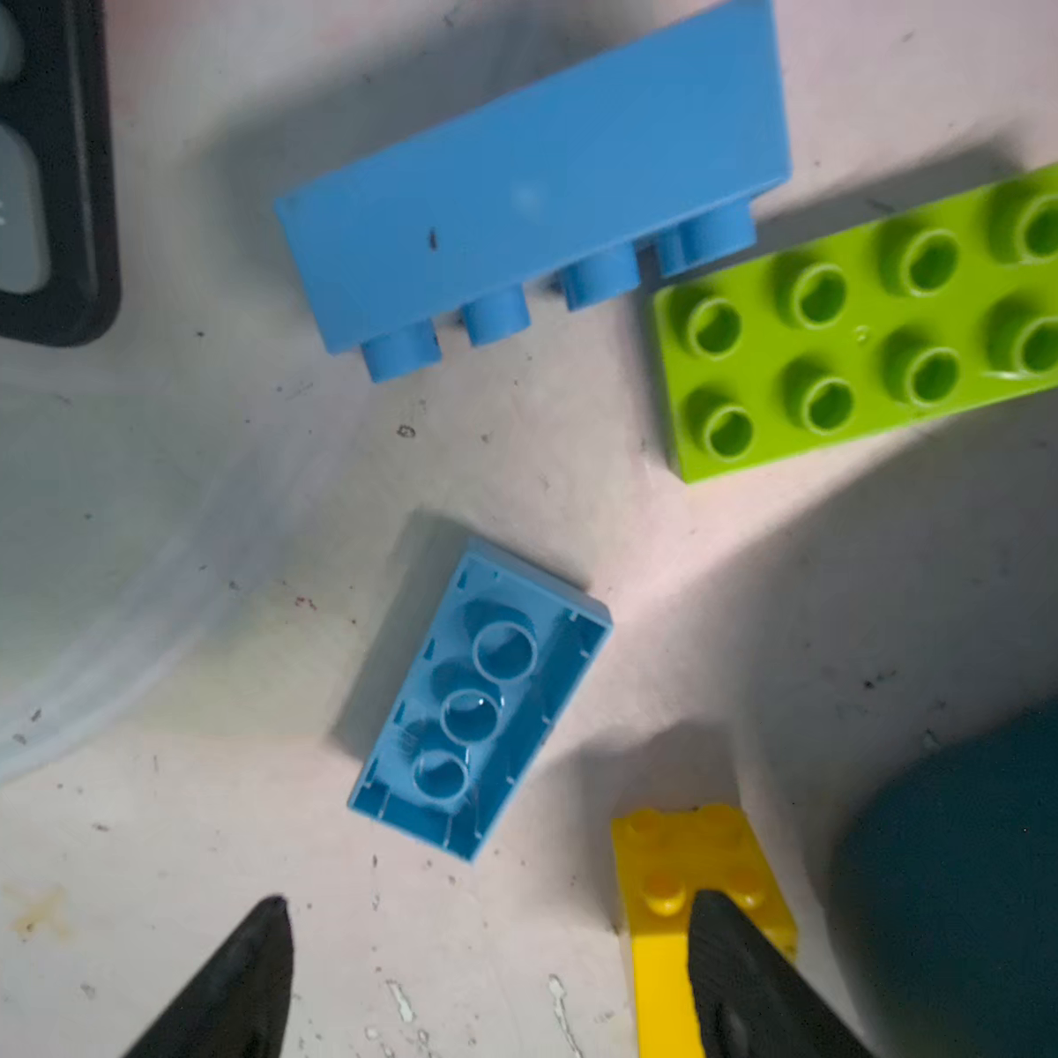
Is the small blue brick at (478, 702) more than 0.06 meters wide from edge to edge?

no

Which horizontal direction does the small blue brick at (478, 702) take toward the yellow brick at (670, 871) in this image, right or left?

right

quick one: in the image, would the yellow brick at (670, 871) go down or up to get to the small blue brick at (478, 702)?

up

